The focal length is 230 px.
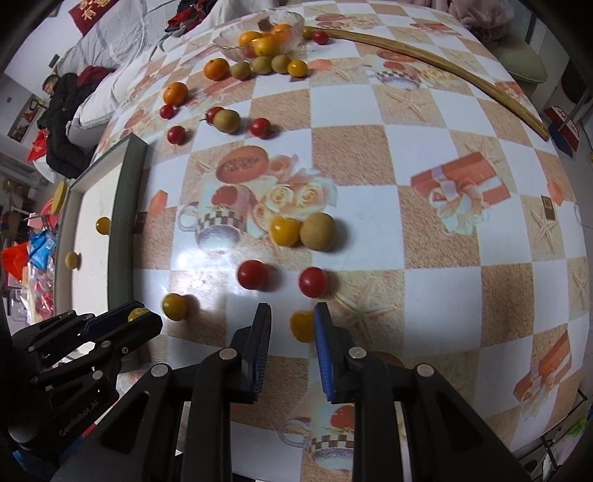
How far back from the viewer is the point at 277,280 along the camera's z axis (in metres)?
0.163

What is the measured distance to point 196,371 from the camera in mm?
73

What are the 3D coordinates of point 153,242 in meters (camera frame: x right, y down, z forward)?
(-0.140, -0.011, 0.203)

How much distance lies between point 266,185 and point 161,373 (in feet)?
0.507

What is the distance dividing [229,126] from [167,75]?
30.9 centimetres

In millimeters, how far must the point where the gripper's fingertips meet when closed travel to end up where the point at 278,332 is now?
34

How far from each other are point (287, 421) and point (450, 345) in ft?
0.429

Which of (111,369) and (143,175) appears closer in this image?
(111,369)

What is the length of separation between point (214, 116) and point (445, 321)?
267 mm

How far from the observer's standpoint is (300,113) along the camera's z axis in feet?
0.619

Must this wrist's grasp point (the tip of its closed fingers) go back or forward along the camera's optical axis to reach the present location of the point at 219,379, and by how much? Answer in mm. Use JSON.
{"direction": "back", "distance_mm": 64}

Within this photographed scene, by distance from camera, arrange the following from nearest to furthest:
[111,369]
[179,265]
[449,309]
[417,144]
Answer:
[111,369] → [449,309] → [417,144] → [179,265]

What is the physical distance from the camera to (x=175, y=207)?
20.2 centimetres

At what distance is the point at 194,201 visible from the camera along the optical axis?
19.6cm

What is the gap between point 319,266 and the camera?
15.8 cm

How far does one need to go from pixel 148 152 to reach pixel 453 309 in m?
0.369

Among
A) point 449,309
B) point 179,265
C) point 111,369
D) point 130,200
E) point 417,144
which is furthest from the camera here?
point 130,200

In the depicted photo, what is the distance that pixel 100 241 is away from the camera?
0.227 meters

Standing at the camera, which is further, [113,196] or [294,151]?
[113,196]

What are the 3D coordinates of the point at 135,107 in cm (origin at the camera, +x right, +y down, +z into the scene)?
(-30.0, -28.1, 29.5)

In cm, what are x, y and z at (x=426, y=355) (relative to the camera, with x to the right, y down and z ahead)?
(9.4, 7.0, 12.6)

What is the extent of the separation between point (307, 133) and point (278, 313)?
0.502ft

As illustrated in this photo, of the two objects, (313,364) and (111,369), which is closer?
(111,369)

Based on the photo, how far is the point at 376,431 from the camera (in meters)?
0.043

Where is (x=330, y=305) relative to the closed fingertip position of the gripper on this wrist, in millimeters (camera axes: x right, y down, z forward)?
(26, -1, 21)

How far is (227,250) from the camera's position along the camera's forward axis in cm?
17.8

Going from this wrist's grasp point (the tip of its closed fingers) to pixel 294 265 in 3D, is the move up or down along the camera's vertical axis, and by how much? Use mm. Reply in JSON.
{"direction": "up", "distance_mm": 28}
